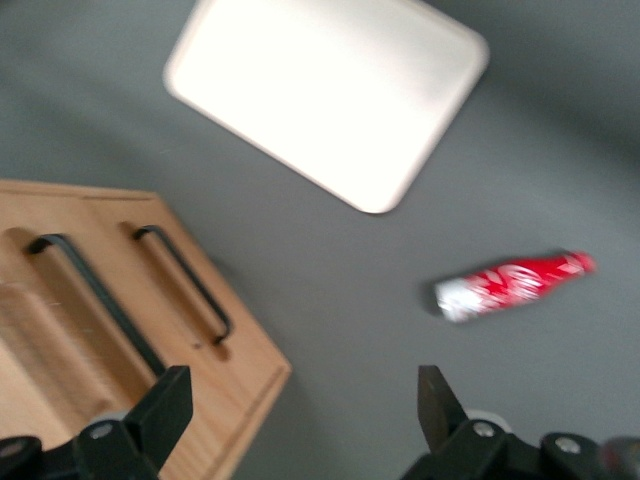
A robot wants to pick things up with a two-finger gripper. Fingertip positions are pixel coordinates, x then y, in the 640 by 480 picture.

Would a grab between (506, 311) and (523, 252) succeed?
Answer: Yes

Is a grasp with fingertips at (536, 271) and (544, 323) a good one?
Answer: No

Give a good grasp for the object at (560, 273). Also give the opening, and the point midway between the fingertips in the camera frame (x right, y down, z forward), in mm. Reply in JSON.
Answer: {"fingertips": [[504, 256], [520, 304]], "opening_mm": 70, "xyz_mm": [253, 54, 514]}

